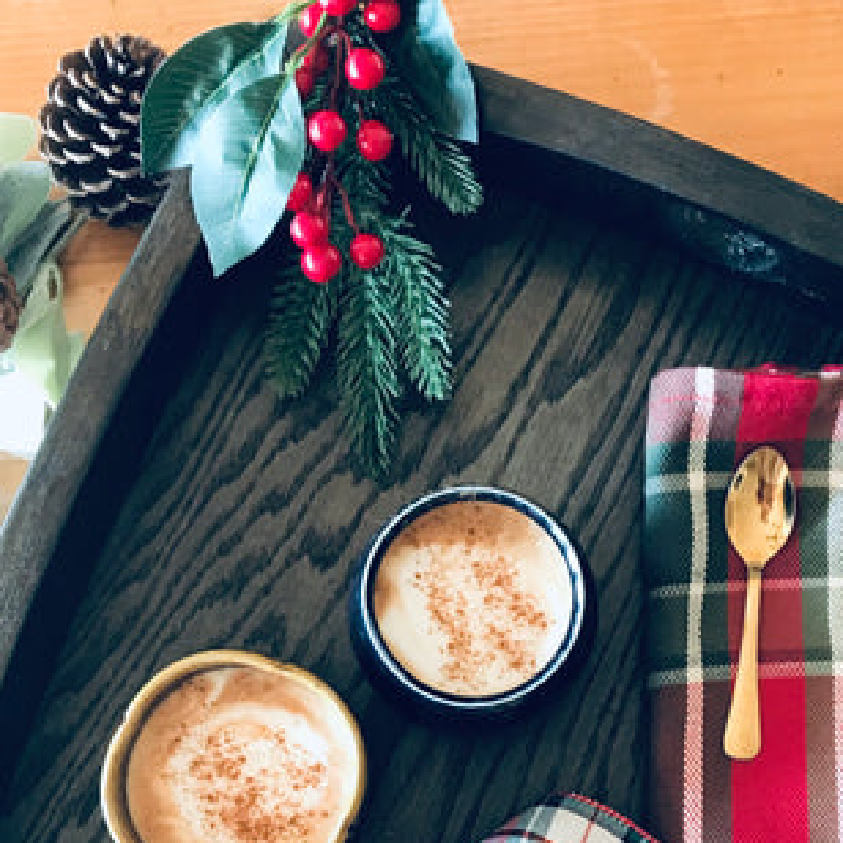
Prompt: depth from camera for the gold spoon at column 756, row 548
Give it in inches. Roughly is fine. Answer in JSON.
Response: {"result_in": 33}

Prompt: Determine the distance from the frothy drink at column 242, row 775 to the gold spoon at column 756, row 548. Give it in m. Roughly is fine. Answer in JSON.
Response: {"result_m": 0.24}

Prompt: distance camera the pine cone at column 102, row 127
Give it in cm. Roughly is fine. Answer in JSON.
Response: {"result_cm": 88}

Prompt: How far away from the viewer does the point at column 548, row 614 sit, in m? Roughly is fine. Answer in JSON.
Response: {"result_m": 0.83}

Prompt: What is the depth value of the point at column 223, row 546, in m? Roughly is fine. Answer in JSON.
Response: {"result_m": 0.85}

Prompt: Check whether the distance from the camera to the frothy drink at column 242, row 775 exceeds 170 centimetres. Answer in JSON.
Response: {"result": false}

